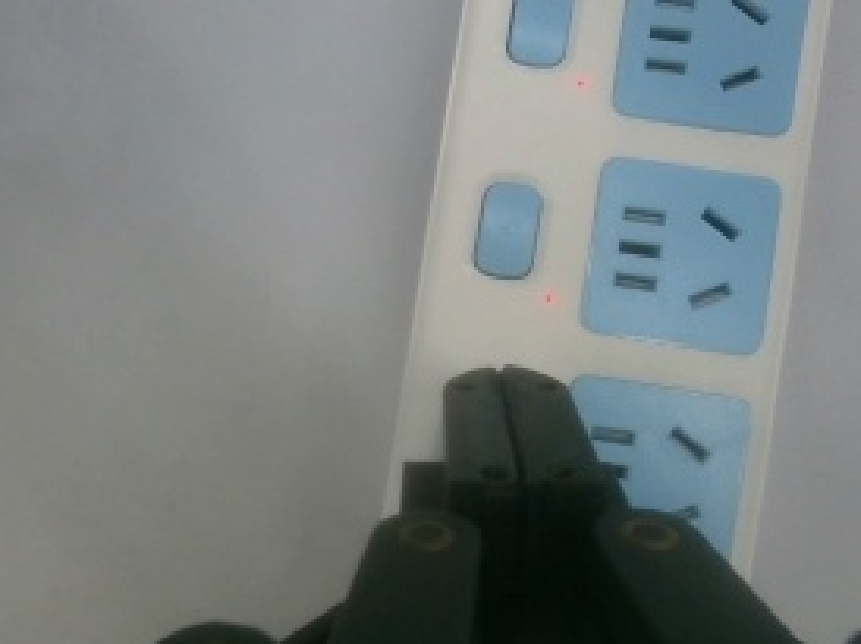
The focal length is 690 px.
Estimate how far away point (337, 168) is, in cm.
16.4
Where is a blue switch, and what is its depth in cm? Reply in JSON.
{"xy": [510, 202], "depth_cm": 13.3}
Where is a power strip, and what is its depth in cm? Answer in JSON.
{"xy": [608, 265], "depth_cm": 13.2}
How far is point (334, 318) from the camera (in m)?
0.163
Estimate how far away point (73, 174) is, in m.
0.167
